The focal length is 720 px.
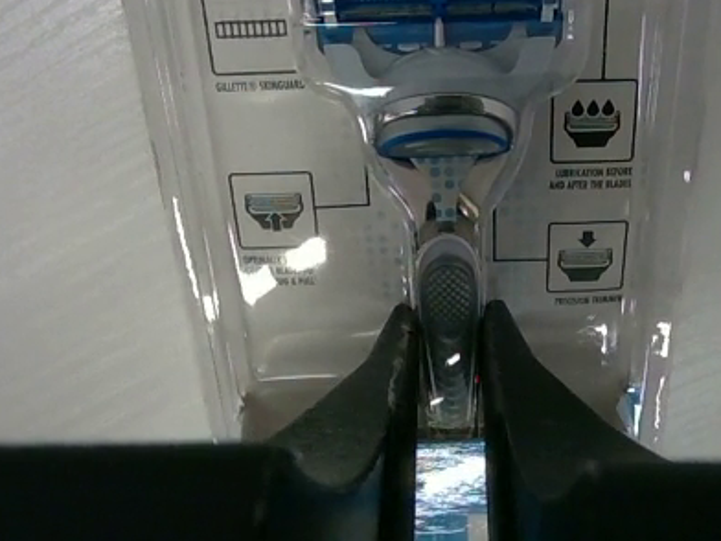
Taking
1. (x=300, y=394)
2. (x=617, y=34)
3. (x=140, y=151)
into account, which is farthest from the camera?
(x=300, y=394)

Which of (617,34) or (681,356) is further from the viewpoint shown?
(681,356)

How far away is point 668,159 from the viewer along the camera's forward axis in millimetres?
130

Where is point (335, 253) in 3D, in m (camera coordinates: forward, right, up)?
(0.146, -0.005, 0.004)

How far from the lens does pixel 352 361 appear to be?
0.523 ft

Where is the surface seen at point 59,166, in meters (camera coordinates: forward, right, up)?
(0.145, -0.057, 0.020)

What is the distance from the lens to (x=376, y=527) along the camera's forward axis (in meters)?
0.063

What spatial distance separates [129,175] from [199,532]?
0.394 feet

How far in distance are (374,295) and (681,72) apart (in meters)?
0.074

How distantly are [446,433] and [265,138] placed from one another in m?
0.067

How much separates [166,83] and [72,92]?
0.018m

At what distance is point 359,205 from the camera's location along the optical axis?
141 mm

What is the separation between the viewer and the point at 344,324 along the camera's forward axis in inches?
6.09

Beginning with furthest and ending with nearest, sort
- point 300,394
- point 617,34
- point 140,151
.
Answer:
point 300,394 → point 140,151 → point 617,34

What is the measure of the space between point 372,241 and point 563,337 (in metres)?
0.045

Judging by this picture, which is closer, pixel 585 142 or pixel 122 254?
pixel 585 142

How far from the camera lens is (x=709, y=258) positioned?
141 millimetres

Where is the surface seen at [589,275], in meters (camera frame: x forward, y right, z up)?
(0.141, 0.046, -0.001)

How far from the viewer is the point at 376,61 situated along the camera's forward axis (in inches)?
4.80

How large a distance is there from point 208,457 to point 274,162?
0.107m

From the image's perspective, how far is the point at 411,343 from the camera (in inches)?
4.72

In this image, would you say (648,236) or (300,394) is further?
(300,394)

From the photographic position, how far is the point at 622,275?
14.1 cm
